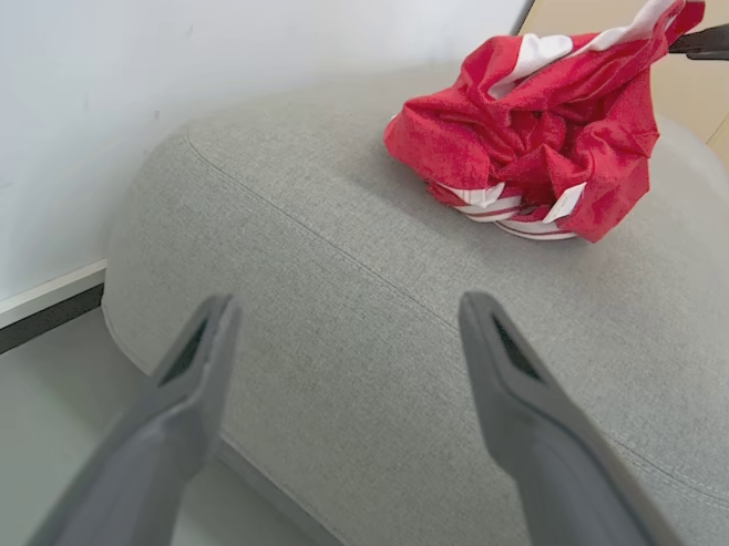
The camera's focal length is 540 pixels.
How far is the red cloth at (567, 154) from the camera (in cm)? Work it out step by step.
True size ≈ 15.6 cm
Endpoints: (533, 36), (593, 241)
Size in the image = √((593 - 533)² + (241 - 36)²) = 214 px
Distance from the camera = focal length × true size / size in the image = 540 × 15.6 / 214 = 39.4 cm
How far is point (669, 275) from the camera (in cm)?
46.4
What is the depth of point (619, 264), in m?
0.449
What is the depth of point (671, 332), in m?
0.404
